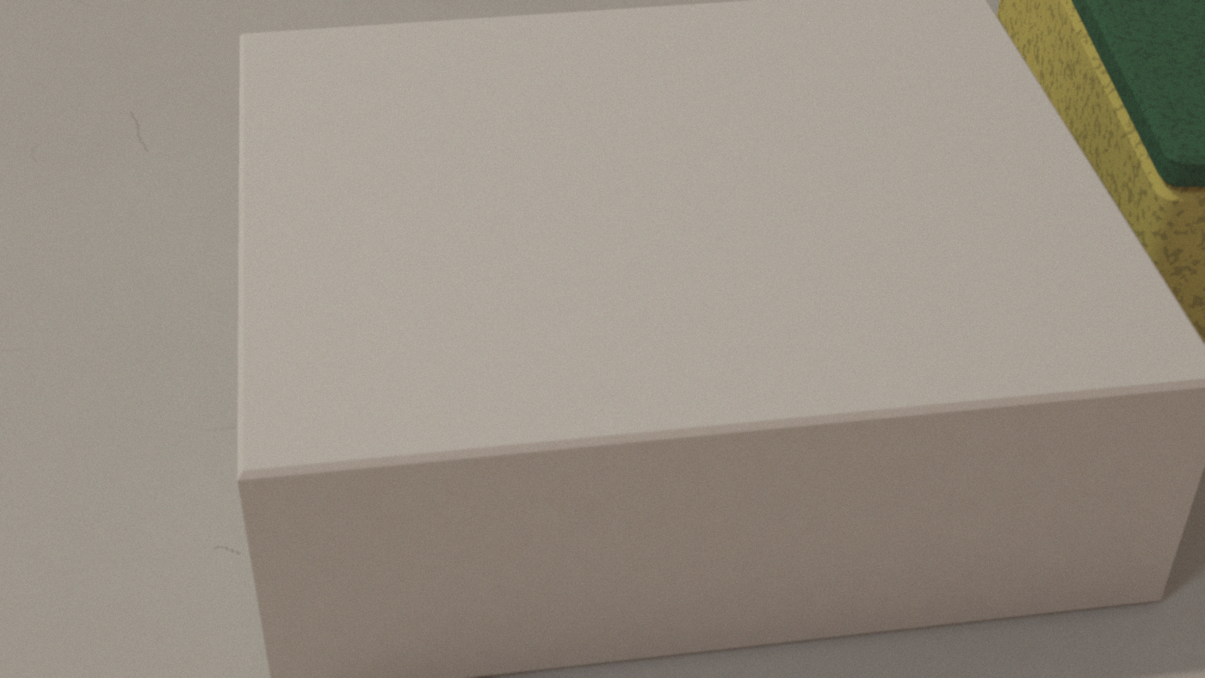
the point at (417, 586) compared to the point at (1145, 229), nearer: The point at (417, 586)
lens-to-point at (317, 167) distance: 25.9 cm
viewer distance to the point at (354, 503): 21.6 cm
